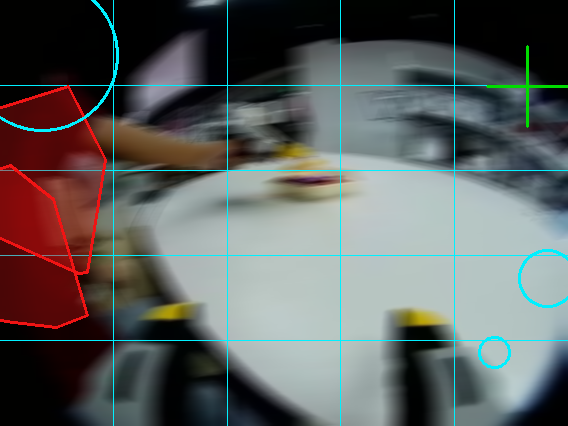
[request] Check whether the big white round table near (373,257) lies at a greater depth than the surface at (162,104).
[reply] no
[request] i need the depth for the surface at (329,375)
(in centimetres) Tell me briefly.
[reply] Roughly 9.3cm from the viewpoint.
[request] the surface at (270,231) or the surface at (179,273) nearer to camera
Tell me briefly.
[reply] That's the surface at (179,273).
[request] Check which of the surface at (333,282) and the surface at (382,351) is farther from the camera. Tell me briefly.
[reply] I think the surface at (333,282).
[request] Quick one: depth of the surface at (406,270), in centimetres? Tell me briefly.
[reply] It's roughly 17.9cm from the lens.
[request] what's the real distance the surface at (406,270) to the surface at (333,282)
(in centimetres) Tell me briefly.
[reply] ~9.0cm
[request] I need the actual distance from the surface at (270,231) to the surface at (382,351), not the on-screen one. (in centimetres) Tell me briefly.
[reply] About 22.3cm apart.
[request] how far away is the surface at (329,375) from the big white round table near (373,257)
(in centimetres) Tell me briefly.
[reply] It comes to 14.9cm.
